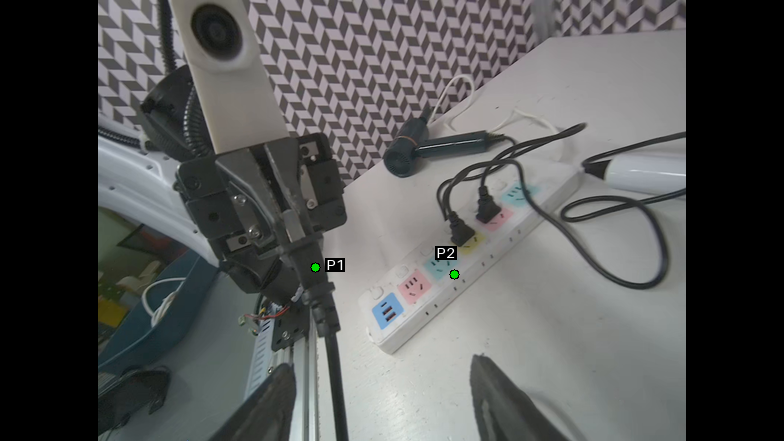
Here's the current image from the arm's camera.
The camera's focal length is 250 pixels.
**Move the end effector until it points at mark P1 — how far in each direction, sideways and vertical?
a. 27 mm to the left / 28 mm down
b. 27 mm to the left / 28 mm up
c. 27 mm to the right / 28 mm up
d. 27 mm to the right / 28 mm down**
b

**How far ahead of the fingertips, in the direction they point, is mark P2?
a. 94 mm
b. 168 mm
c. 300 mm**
b

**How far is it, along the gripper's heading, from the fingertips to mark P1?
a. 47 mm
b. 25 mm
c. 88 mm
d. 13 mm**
b

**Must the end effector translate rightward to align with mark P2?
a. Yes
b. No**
a

